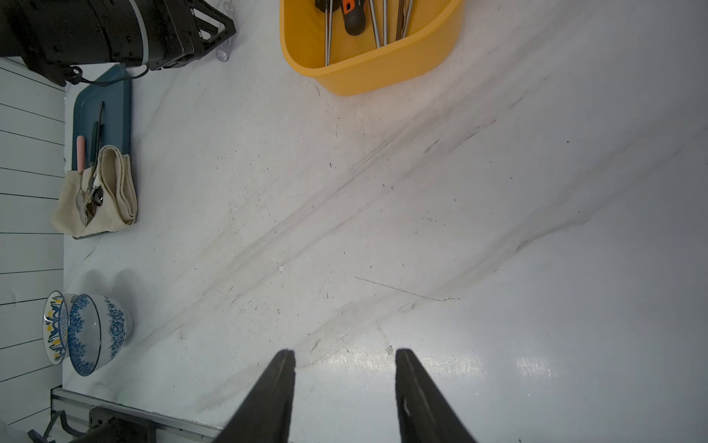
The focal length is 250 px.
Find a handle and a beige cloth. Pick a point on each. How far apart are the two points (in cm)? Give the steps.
Handle: at (79, 139), depth ≈ 55.7 cm
Beige cloth: at (116, 213), depth ≈ 43.1 cm
Difference across the image ≈ 25.6 cm
Depth difference = 55.7 − 43.1 = 12.6 cm
Distance = √(difference across the image² + depth difference²) = √(25.6² + 12.6²) = 28.5 cm
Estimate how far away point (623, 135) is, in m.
0.173
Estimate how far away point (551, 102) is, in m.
0.192
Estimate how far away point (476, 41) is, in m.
0.217
